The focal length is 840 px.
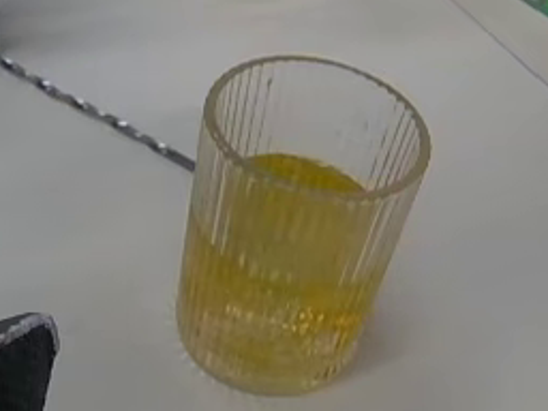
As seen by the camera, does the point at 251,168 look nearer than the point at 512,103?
Yes

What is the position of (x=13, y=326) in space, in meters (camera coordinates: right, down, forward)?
(-0.027, 0.013, 0.086)

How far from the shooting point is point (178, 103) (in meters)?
0.40

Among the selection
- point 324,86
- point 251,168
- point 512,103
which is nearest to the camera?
point 251,168

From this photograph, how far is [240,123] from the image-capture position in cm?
27.3

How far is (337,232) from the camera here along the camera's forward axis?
23.7 cm

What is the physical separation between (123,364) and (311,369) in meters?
0.07

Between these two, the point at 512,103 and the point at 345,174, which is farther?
the point at 512,103

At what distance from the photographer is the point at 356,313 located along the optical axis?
273mm

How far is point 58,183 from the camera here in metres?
0.34

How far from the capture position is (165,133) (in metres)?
0.38

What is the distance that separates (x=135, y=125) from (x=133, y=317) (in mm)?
110

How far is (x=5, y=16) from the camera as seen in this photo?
422 millimetres

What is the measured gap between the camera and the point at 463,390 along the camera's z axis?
1.001 ft

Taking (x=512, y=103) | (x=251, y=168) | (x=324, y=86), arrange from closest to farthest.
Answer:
(x=251, y=168), (x=324, y=86), (x=512, y=103)

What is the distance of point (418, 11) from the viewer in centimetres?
50.8

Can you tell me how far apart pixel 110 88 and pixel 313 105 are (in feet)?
0.48

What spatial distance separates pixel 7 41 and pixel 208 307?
0.20 m

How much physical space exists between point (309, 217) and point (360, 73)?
0.07 meters

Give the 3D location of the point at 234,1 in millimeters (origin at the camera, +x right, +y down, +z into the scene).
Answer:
(-22, -113, 478)

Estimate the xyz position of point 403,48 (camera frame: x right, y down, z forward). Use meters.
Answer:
(0.071, -0.086, 0.476)
